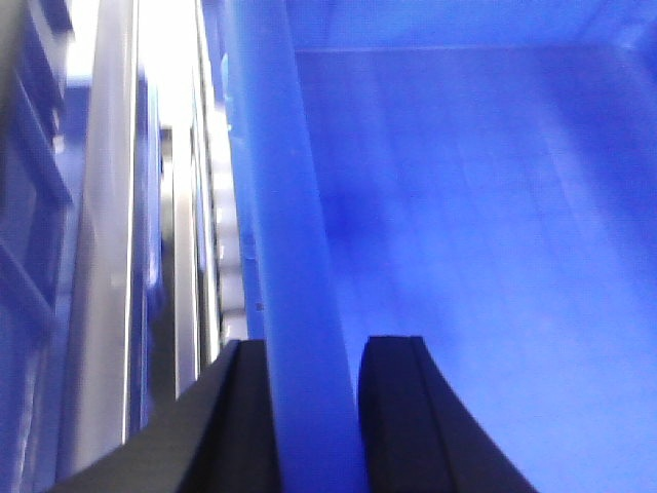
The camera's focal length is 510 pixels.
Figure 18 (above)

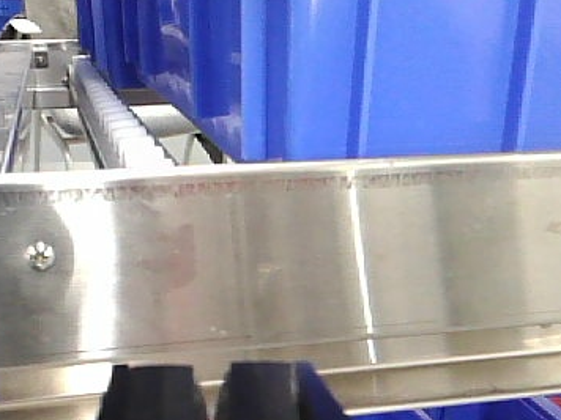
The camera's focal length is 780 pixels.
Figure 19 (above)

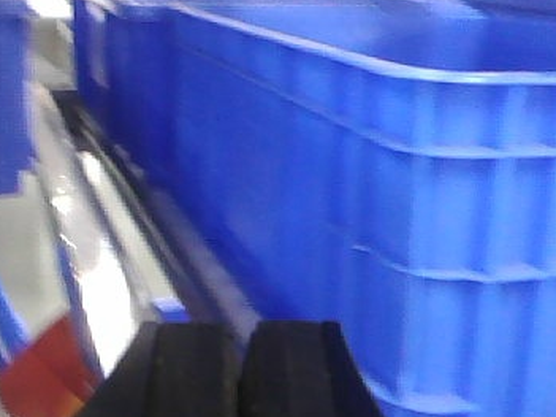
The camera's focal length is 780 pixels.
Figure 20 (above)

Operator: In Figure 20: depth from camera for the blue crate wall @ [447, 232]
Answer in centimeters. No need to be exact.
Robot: The depth at the blue crate wall @ [447, 232] is 31cm.
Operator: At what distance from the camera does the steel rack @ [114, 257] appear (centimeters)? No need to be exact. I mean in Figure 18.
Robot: From the look of it, the steel rack @ [114, 257] is 35cm from the camera.
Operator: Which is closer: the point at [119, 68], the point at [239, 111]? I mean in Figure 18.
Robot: Of the point at [119, 68] and the point at [239, 111], the shallower in depth is the point at [239, 111].
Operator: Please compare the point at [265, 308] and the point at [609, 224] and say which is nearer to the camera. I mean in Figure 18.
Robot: Of the point at [265, 308] and the point at [609, 224], the shallower in depth is the point at [265, 308].
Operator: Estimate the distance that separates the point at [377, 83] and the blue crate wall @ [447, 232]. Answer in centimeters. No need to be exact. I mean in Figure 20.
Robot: The point at [377, 83] and the blue crate wall @ [447, 232] sit about 6cm from each other.
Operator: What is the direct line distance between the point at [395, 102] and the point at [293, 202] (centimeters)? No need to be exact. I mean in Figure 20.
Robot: Going straight from the point at [395, 102] to the point at [293, 202] covers 12cm.
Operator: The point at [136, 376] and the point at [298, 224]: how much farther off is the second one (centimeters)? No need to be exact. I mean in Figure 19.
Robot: The point at [298, 224] sits deeper in the scene than the point at [136, 376], by 17cm.
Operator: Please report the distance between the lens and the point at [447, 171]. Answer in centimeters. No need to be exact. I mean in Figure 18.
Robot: The z-distance from the camera to the point at [447, 171] is 30cm.
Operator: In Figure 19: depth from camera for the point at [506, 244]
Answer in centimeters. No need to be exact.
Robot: The depth at the point at [506, 244] is 31cm.
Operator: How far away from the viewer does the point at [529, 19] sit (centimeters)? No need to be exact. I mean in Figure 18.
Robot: From the look of it, the point at [529, 19] is 36cm from the camera.
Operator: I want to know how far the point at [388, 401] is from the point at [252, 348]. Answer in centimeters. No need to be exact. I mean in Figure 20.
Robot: The vector from the point at [388, 401] to the point at [252, 348] has a length of 25cm.
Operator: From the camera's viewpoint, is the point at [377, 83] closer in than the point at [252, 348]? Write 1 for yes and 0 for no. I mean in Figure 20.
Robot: 0
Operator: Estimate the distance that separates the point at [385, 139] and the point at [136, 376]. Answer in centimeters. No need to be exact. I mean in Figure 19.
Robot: The vector from the point at [385, 139] to the point at [136, 376] has a length of 22cm.
